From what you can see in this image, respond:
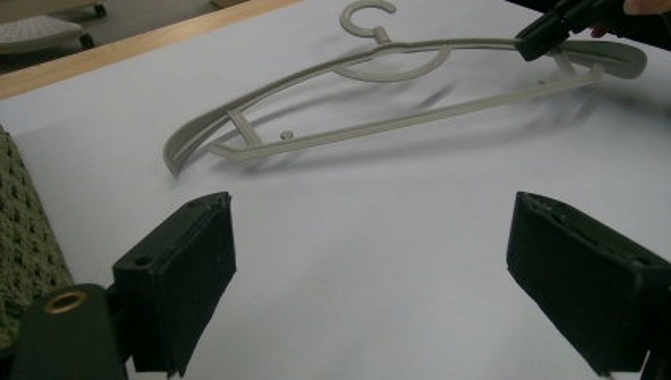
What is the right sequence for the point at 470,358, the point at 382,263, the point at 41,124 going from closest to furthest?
the point at 470,358, the point at 382,263, the point at 41,124

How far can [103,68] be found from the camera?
362 mm

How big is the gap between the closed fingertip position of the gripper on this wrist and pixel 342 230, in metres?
0.127

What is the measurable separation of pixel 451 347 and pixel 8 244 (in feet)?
0.751

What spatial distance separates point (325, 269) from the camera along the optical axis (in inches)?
8.60

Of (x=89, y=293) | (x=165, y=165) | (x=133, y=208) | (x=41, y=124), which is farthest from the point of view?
(x=41, y=124)

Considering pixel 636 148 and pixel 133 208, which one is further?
pixel 636 148

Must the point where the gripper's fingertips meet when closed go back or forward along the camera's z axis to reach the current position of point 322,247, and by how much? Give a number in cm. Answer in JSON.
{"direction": "forward", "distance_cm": 11.6}

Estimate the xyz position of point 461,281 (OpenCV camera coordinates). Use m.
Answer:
(0.079, 0.057, 0.216)

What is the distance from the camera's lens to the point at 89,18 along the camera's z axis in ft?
5.595

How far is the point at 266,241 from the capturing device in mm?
231

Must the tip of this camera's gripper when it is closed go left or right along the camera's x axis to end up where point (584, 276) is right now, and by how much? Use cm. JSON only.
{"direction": "right", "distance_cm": 4.2}

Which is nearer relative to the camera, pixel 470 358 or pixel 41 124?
pixel 470 358

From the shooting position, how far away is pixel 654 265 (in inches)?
2.39

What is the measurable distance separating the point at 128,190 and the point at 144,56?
0.205 m

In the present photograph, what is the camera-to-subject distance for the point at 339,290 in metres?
0.210

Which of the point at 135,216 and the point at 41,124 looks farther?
the point at 41,124

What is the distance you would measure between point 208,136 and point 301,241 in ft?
0.441

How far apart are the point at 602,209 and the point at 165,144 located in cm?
34.0

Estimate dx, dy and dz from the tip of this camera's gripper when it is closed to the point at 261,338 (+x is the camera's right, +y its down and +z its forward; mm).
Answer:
(-51, 75, 77)

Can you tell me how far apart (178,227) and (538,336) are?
0.206 m

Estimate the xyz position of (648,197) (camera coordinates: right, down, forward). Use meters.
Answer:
(0.244, 0.006, 0.266)

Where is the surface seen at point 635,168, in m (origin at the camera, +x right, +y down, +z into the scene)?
(0.251, -0.018, 0.286)

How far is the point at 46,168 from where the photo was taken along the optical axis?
26.7 centimetres

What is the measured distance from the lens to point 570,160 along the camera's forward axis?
29.1cm

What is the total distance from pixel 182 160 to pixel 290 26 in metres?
0.257

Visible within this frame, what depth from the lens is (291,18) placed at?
45.6 centimetres
